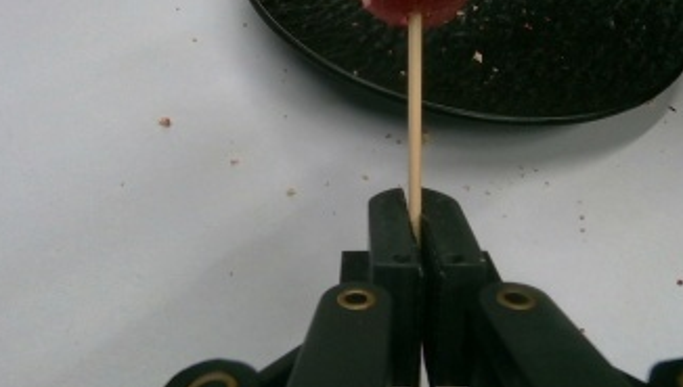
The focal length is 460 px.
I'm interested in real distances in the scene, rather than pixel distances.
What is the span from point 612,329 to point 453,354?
8.9 centimetres

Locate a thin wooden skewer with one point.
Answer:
(413, 107)

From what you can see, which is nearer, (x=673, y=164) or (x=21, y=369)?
(x=21, y=369)

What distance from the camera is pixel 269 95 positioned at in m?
0.183

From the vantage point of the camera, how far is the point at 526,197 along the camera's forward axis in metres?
0.162

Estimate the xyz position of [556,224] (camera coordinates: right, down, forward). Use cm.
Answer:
(7.6, 1.1, 15.6)

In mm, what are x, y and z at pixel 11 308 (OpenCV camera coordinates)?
(-93, 33, 131)

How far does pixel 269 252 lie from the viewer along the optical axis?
14.5 centimetres

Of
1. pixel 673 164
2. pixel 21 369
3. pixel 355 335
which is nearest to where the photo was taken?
pixel 355 335

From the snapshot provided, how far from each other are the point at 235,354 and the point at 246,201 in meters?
0.050

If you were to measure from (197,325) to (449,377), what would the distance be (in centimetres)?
8.1

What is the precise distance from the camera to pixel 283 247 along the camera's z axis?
146mm

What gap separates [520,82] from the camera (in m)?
0.174

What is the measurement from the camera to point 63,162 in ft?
0.525

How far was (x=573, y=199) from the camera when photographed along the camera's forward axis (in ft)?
0.532

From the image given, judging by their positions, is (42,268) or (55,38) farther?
(55,38)

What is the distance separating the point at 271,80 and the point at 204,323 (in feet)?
0.331

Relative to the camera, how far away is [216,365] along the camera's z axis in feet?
0.202
